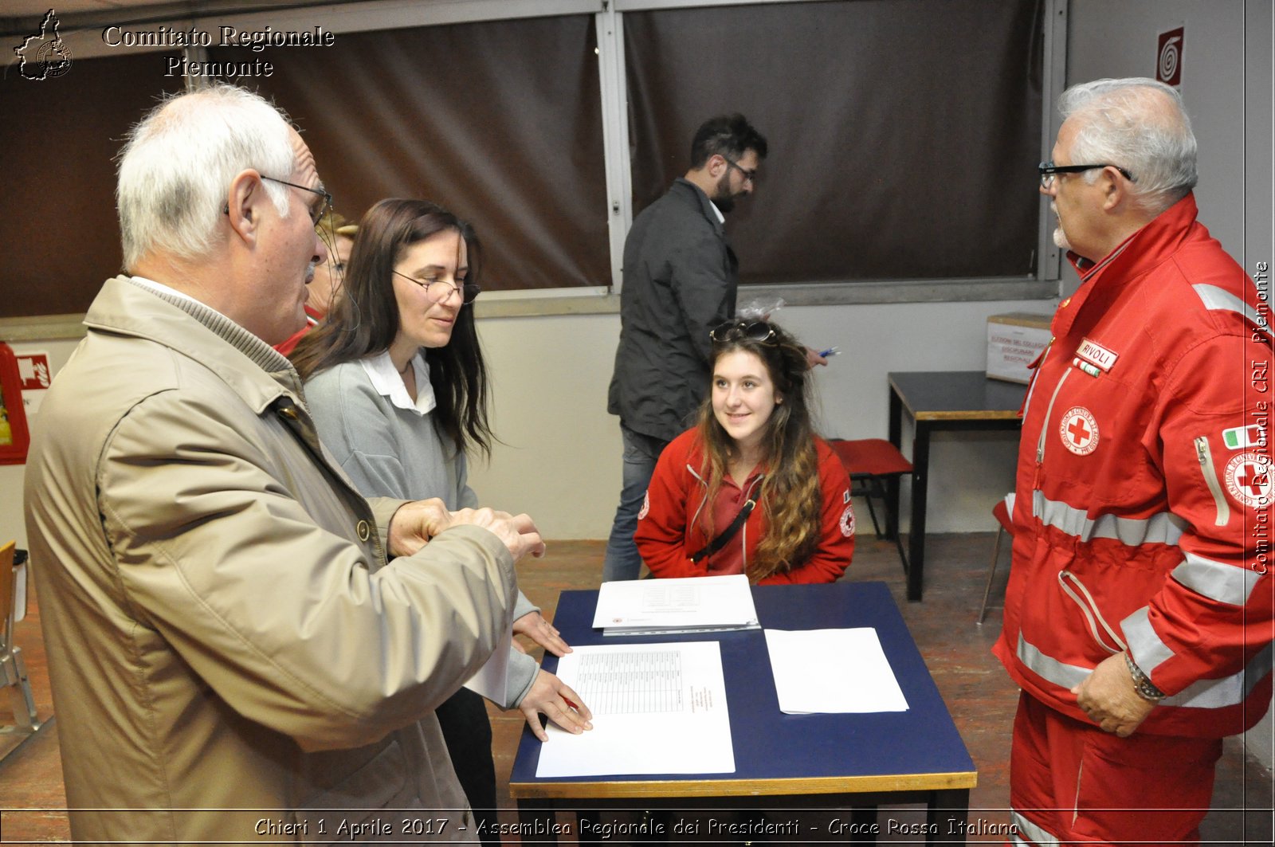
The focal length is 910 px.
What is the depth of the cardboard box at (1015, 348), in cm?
381.8
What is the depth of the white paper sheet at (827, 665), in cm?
158.9
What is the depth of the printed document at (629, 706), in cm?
148.0
